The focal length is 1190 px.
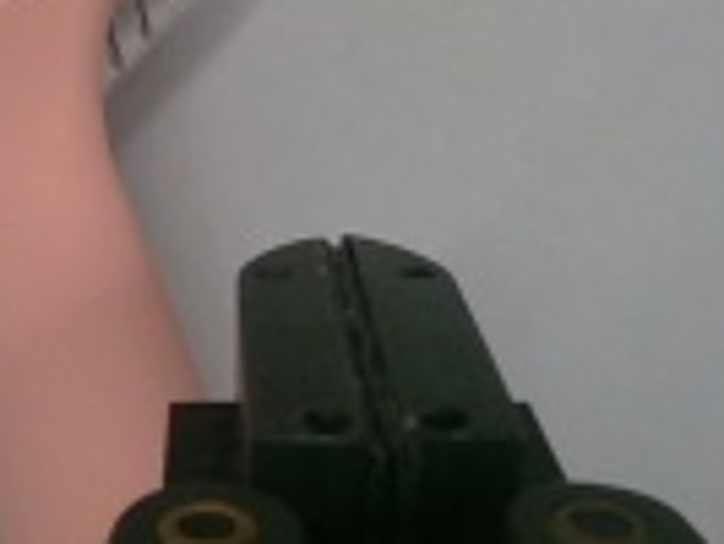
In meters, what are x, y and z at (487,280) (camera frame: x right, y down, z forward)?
(0.015, 0.001, 0.147)

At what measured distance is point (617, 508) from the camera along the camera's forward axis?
7.6 cm

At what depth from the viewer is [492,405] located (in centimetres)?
8.1

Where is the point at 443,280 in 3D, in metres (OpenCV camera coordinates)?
(0.006, 0.001, 0.099)

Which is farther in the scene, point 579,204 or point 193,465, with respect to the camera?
point 579,204

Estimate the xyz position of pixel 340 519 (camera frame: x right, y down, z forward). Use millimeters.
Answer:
(-2, 16, 78)

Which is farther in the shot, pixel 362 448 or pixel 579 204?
pixel 579 204

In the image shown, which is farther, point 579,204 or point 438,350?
point 579,204

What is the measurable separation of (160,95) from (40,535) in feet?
0.234

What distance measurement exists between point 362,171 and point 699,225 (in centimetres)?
4.3

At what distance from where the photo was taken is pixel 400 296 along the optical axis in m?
0.096

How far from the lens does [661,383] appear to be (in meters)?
0.147

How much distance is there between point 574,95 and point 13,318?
0.079m

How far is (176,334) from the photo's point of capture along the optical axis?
11.9cm

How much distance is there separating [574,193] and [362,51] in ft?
0.106

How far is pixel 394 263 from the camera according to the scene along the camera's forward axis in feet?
0.330

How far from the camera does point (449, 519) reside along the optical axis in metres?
0.078

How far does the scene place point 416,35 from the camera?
0.511ft

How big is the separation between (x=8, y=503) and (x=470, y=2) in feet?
0.313

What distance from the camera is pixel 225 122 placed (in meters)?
0.148

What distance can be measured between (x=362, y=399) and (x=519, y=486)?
0.012 meters
